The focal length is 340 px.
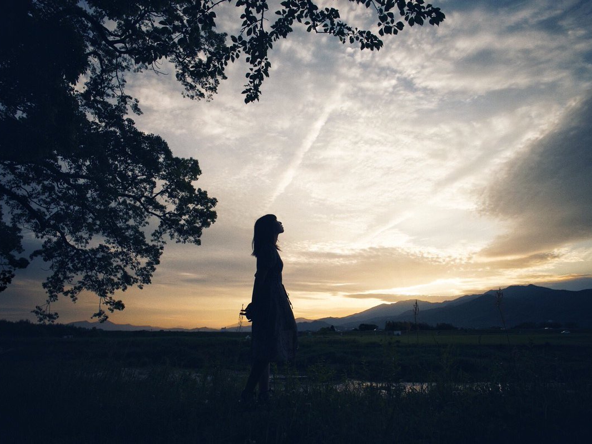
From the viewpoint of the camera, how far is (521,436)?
3394 millimetres

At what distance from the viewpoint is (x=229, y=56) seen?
765 cm

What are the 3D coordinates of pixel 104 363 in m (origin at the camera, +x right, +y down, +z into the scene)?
(-3.70, 2.74, 6.68)

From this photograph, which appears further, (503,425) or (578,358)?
(578,358)

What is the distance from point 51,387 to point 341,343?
63.4 feet

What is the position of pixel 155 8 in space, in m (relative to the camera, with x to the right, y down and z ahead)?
(-3.52, -5.36, 8.63)

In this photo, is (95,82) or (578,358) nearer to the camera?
(95,82)

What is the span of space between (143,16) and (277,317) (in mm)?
9725

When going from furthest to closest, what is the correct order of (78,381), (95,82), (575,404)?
1. (95,82)
2. (78,381)
3. (575,404)

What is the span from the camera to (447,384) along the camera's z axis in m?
4.78

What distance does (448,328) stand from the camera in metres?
47.6

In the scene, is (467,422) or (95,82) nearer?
(467,422)

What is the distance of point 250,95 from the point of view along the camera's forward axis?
294 inches

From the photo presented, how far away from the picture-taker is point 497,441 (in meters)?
3.34

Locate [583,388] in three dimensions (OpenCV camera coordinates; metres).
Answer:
(3.90, 2.25, 4.62)

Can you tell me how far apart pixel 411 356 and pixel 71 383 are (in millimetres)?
11079

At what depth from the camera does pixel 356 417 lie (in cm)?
364

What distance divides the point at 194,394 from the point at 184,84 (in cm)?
983

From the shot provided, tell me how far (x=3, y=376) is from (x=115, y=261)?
6.42 m

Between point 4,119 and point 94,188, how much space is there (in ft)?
10.2

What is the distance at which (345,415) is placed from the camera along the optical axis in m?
3.75

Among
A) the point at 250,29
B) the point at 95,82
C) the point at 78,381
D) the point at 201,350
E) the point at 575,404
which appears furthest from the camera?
the point at 201,350

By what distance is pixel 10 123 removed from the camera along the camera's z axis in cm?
820
